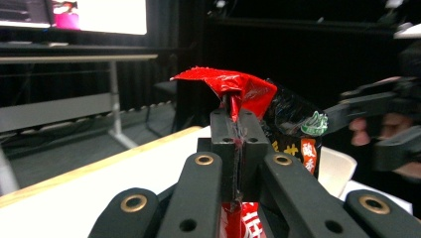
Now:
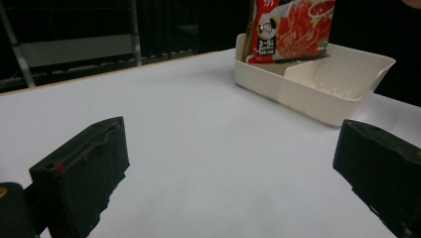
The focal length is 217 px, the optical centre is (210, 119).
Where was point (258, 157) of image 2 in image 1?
out of view
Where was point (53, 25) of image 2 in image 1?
[28, 87]
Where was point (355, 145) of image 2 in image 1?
on the gripper
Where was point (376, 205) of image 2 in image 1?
on the gripper
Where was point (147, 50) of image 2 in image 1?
[126, 104]
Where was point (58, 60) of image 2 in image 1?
[30, 123]
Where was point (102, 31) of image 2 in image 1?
[81, 90]
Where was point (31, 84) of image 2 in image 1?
out of view
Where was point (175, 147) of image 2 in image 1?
out of view
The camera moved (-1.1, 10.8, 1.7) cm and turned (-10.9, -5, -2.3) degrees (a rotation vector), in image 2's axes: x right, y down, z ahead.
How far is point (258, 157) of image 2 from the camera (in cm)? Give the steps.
Same point in image 1: out of view, so can't triangulate
Depth by eye ≈ 25.8 cm
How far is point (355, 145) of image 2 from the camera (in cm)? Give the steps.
Same point in image 1: it moves with the camera, so can't triangulate
Depth by eye ≈ 7.9 cm
